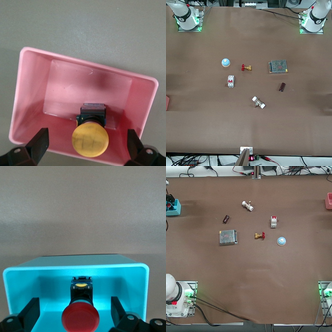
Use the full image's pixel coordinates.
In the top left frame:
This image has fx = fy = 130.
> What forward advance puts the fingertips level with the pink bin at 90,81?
About 5.0 cm
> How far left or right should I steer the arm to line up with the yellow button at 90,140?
0.3 cm to the right
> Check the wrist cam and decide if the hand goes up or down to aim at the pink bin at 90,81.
Up
